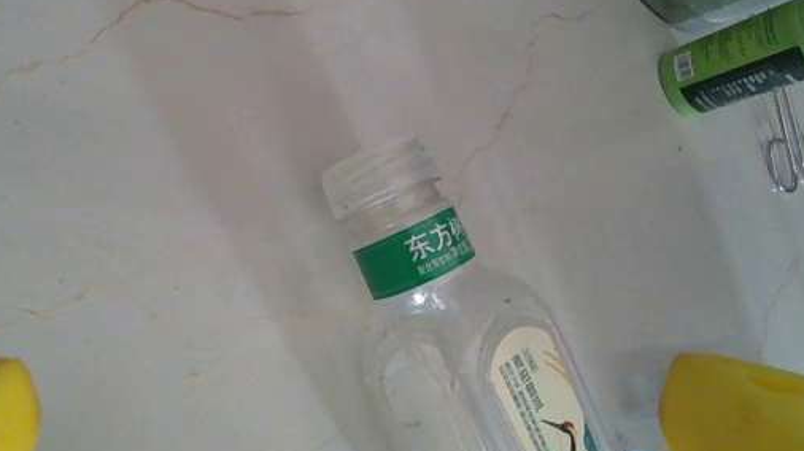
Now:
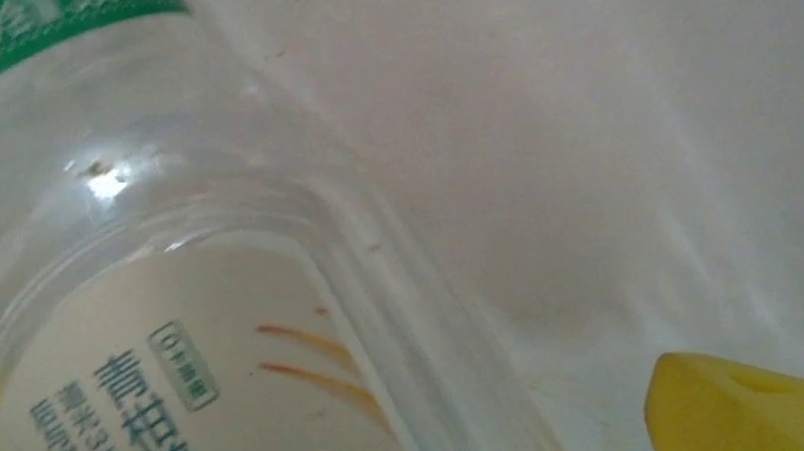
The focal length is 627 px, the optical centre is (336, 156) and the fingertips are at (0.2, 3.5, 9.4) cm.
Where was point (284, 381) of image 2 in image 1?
[550, 367]
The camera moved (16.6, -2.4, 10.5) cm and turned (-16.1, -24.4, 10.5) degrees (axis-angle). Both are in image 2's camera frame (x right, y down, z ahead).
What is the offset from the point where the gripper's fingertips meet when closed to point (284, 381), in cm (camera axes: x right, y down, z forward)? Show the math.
Match in image 1: (550, 367)
Lens distortion: small
Corrected for the turn = (550, 367) rotated by (16.1, 24.4, -10.5) degrees = (932, 135)
Disparity in x = 932 - 284 = 648 px
Pixels from centre = 932 - 336 = 596 px
Depth = (focal length · move right - pixels from centre · move ahead) / disparity = (627 · 16.6 - 596 · 10.5) / 648 = (10408.2 - 6258) / 648 = 4150.2 / 648 = 6.4 cm
Right of the camera = (x - centre x) · depth / focal length = (284 - 336) · 6.4 / 627 = -0.5 cm
Down from the camera = (y - centre y) · depth / focal length = (381 - 156) · 6.4 / 627 = 2.3 cm
Offset = (right, down, depth) - fingertips = (-0.5, 2.3, 6.4) - (0.2, 3.5, 9.4) = (-0.7, -1.2, -3.0) cm
Would closing now pinch that exact spot? no
